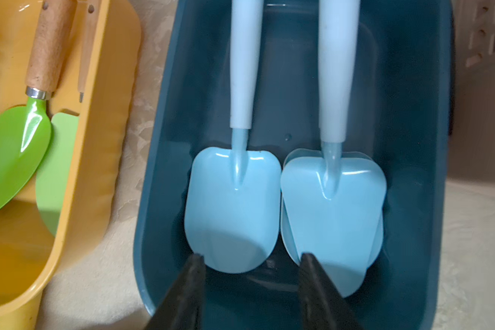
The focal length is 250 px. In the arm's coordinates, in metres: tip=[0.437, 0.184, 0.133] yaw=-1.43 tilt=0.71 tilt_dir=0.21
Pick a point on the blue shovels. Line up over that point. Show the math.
Blue shovels: at (233, 204)
Going straight down, the gripper lands at: (259, 237)
Error right in the picture: about -0.020 m
Error up in the picture: about 0.021 m
Picture right, in the arm's axes = (cos(yaw), sin(yaw)) = (cos(-1.43), sin(-1.43)) = (0.140, -0.990)
Picture up, in the arm's axes = (-sin(yaw), cos(yaw)) = (0.990, 0.140)
Move = error right * picture right + error up * picture up = -0.020 * (0.140, -0.990) + 0.021 * (0.990, 0.140) = (0.018, 0.023) m
New position = tip + move = (0.437, 0.184) + (0.018, 0.023) = (0.455, 0.207) m
Distance to move = sqrt(0.018^2 + 0.023^2) = 0.029 m
Lined up already (within 0.02 m)? 0.029 >= 0.02, so no
